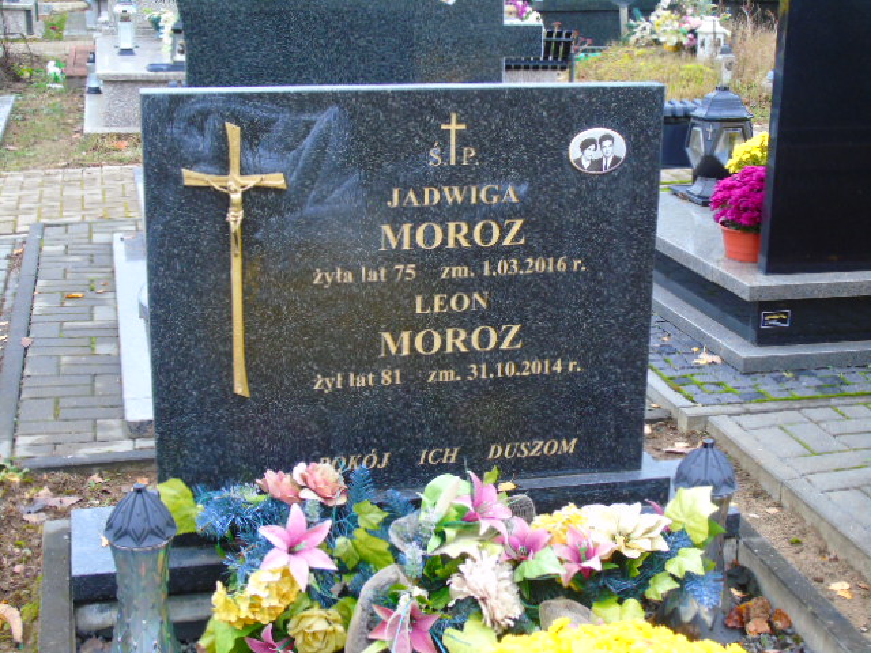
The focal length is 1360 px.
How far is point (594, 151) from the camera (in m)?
2.671
